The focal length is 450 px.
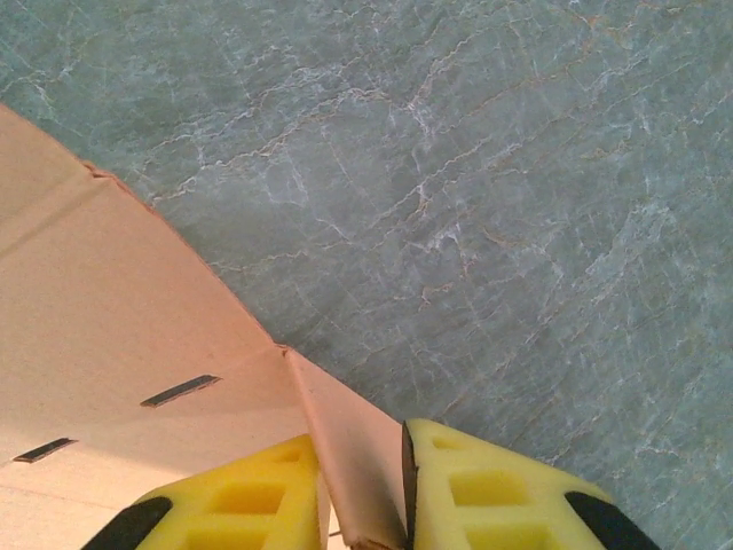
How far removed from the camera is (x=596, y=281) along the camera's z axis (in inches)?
12.19

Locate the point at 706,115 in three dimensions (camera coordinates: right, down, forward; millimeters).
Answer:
(267, -125, 346)

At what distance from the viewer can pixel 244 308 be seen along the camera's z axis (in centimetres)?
21.5

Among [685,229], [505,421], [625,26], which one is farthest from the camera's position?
[685,229]

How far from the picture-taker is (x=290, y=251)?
0.732 ft

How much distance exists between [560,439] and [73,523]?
0.283 meters

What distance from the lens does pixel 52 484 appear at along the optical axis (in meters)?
0.186

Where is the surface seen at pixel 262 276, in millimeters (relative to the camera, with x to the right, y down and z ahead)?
(-47, 0, 218)

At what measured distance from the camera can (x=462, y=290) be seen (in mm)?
265

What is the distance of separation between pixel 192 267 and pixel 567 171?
23.8 centimetres

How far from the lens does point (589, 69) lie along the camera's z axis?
29.4 centimetres

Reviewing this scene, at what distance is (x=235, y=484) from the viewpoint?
0.068 metres

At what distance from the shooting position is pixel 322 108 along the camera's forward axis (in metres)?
0.225

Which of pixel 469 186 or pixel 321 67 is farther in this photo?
pixel 469 186

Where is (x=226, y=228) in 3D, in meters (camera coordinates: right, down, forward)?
(-0.063, -0.022, 0.210)

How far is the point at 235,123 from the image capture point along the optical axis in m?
0.209

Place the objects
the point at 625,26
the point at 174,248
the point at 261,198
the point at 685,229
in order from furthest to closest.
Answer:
1. the point at 685,229
2. the point at 625,26
3. the point at 261,198
4. the point at 174,248

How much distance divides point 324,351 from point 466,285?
9.4 centimetres

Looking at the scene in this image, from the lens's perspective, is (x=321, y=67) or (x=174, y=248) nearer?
(x=174, y=248)

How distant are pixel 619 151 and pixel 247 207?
10.17 inches

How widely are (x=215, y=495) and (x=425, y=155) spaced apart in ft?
0.711

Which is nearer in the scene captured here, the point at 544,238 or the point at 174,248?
the point at 174,248

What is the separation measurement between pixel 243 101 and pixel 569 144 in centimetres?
20.8
